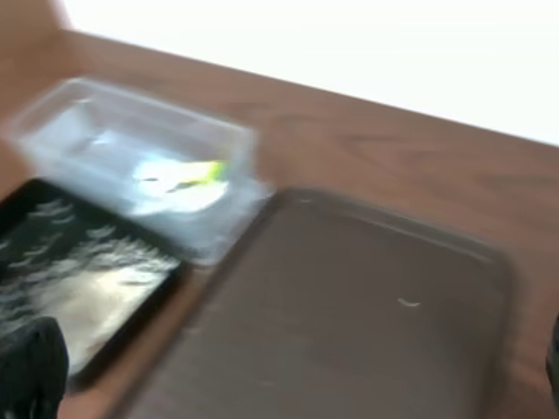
(1) The gripper needs to line up with the brown serving tray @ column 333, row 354; what side-to-side move does that take (millimetres)? Roughly is fine.
Solution: right: 33 mm
(2) How far is the brown serving tray beyond where the jaws currently end, along the gripper axis (millimetres)? Roughly is fine.
Solution: ~283 mm
